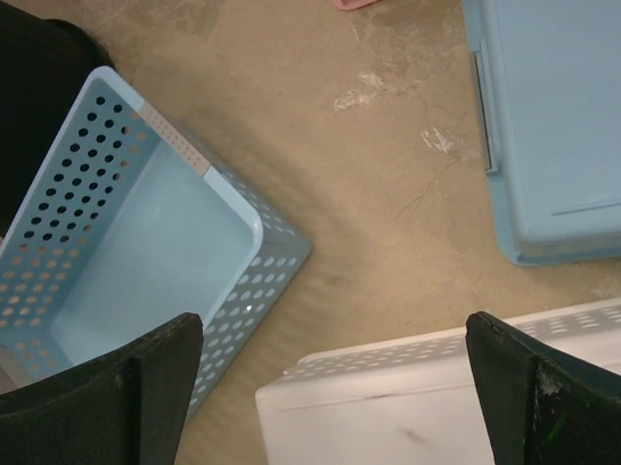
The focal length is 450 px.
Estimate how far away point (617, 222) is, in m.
0.202
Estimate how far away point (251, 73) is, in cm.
37.8
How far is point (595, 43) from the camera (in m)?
0.204
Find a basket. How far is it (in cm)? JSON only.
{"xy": [130, 236], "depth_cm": 43.1}
